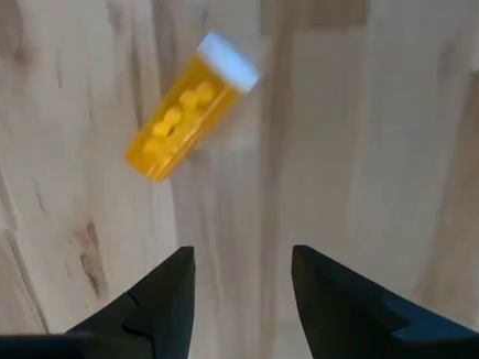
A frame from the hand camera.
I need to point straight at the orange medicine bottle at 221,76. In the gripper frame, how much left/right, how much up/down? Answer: left 8 mm; up 52 mm
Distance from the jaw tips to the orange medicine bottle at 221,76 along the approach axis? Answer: 53 mm
